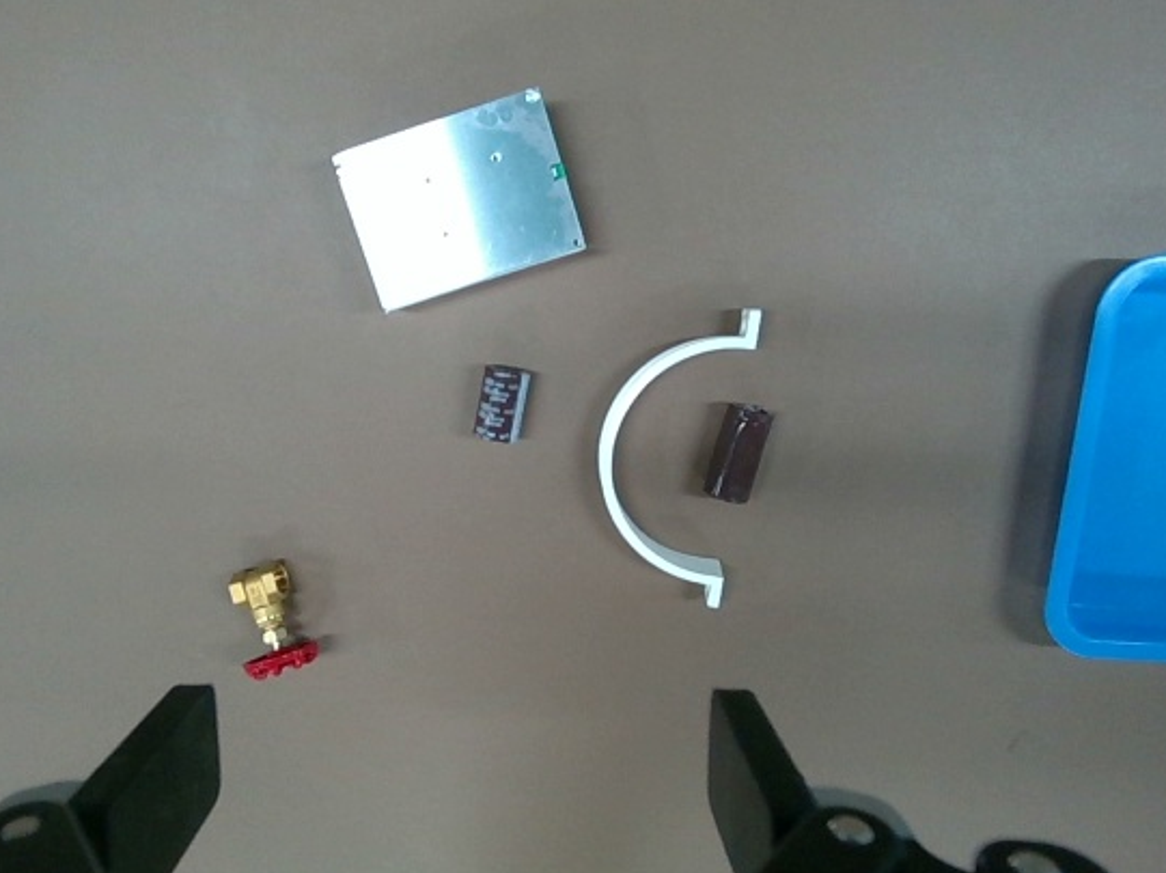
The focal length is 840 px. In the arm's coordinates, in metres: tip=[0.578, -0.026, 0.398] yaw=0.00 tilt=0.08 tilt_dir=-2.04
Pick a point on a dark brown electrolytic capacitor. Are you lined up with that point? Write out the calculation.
Dark brown electrolytic capacitor: pixel (736, 458)
Spot straight below the gripper: (521, 420)
Error right in the picture ~ 0.137 m
Error up in the picture ~ -0.026 m
Picture right, in the arm's axes = (cos(yaw), sin(yaw)) = (cos(0.00), sin(0.00)) = (1.000, 0.000)
Picture up, in the arm's axes = (-sin(yaw), cos(yaw)) = (0.000, 1.000)
Move = error right * picture right + error up * picture up = 0.137 * (1.000, 0.000) + (-0.026) * (0.000, 1.000) = (0.137, -0.026) m
New position = tip + move = (0.578, -0.026) + (0.137, -0.026) = (0.715, -0.052) m
Distance to move = sqrt(0.137**2 + (-0.026)**2) = 0.139 m
Lined up (within 0.02 m)? 0.139 >= 0.02, so no
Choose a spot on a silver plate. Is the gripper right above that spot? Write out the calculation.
Silver plate: pixel (457, 199)
Spot straight below the gripper: (521, 420)
Error right in the picture ~ -0.036 m
Error up in the picture ~ 0.137 m
Picture right, in the arm's axes = (cos(yaw), sin(yaw)) = (cos(0.00), sin(0.00)) = (1.000, 0.000)
Picture up, in the arm's axes = (-sin(yaw), cos(yaw)) = (0.000, 1.000)
Move = error right * picture right + error up * picture up = -0.036 * (1.000, 0.000) + 0.137 * (0.000, 1.000) = (-0.036, 0.137) m
New position = tip + move = (0.578, -0.026) + (-0.036, 0.137) = (0.542, 0.111) m
Distance to move = sqrt((-0.036)**2 + 0.137**2) = 0.142 m
Lined up (within 0.02 m)? 0.142 >= 0.02, so no
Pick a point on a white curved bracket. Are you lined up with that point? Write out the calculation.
White curved bracket: pixel (697, 570)
Spot straight below the gripper: (521, 420)
Error right in the picture ~ 0.115 m
Error up in the picture ~ -0.103 m
Picture right, in the arm's axes = (cos(yaw), sin(yaw)) = (cos(0.00), sin(0.00)) = (1.000, 0.000)
Picture up, in the arm's axes = (-sin(yaw), cos(yaw)) = (0.000, 1.000)
Move = error right * picture right + error up * picture up = 0.115 * (1.000, 0.000) + (-0.103) * (0.000, 1.000) = (0.115, -0.103) m
New position = tip + move = (0.578, -0.026) + (0.115, -0.103) = (0.693, -0.129) m
Distance to move = sqrt(0.115**2 + (-0.103)**2) = 0.154 m
Lined up (within 0.02 m)? 0.154 >= 0.02, so no
